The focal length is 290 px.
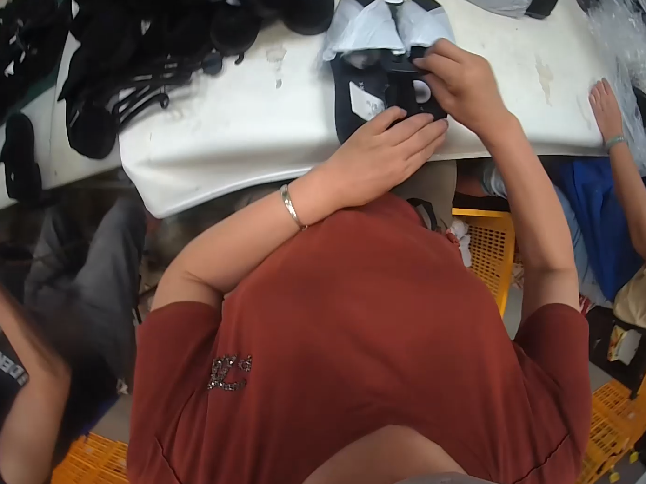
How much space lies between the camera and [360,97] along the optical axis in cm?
31.1

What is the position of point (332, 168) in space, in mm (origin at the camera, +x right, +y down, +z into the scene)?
(11, -84, 322)

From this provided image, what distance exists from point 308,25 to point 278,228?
0.31 meters

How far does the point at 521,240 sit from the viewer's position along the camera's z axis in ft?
1.01

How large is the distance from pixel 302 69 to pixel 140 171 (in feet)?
1.01

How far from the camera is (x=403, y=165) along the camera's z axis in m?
0.30

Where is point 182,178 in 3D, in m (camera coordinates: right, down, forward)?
(-0.227, -0.101, 0.415)

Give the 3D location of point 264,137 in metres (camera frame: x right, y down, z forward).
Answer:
(-0.087, -0.154, 0.397)

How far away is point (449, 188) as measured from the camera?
1.821 feet

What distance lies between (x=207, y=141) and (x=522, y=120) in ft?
1.75

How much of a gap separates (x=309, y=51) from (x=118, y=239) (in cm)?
55.9

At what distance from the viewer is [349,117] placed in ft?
1.23

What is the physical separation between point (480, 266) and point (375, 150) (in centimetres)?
100.8

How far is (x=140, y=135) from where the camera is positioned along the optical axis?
0.38 metres

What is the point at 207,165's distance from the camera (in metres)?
0.41

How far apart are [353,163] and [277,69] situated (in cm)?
20.7

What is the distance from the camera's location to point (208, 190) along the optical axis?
439mm

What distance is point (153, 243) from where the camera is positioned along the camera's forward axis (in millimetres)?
1263
